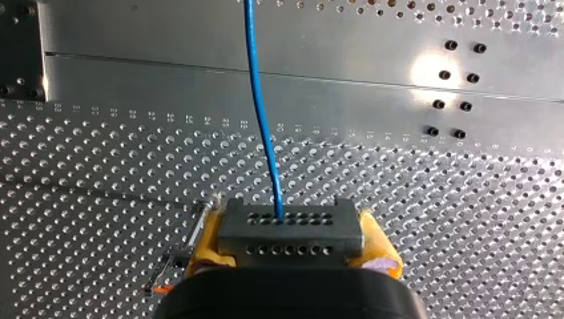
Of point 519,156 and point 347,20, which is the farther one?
point 519,156

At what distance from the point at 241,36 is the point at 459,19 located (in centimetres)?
22.1

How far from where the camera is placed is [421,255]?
0.490 meters

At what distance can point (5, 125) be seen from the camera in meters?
0.438

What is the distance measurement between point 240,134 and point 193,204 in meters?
0.100

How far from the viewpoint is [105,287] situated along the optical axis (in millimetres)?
500

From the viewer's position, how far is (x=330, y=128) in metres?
0.439

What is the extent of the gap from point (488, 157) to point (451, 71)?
0.109 metres

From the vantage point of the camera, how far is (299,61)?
41.7 centimetres

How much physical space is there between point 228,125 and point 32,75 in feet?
0.677

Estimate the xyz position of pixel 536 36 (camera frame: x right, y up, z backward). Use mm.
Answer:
(259, 138, -411)

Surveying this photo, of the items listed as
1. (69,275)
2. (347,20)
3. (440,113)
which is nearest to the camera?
(347,20)

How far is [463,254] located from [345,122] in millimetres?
222

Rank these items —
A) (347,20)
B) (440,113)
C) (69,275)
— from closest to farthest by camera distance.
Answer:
1. (347,20)
2. (440,113)
3. (69,275)

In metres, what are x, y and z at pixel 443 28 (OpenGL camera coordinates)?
(0.162, 0.144, -0.408)

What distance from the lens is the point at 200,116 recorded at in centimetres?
43.4

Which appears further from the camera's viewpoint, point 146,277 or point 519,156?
point 146,277

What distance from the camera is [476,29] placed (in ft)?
1.342

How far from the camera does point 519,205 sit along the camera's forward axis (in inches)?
18.49

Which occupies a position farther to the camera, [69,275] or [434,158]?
[69,275]

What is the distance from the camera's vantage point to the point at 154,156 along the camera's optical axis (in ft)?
1.482

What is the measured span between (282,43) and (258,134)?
0.100m

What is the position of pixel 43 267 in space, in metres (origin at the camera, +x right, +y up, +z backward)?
(-0.293, -0.119, -0.490)
